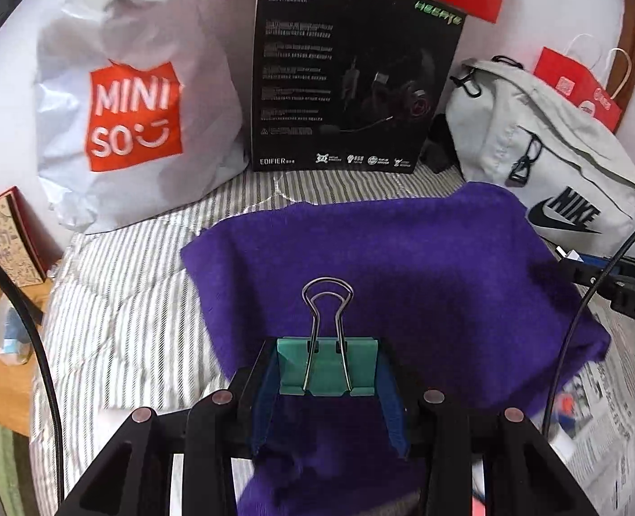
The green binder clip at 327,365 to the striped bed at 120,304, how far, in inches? Roughly 7.5 inches in a straight line.
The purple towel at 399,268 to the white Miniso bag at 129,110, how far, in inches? Roughly 9.9 inches in a straight line.
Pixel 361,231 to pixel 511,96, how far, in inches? Roughly 9.8 inches in a straight line.
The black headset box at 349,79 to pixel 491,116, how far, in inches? Roughly 7.2 inches in a straight line.
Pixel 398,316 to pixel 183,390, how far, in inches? Roughly 6.5 inches in a straight line.
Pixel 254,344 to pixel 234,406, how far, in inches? Roughly 3.8 inches in a straight line.
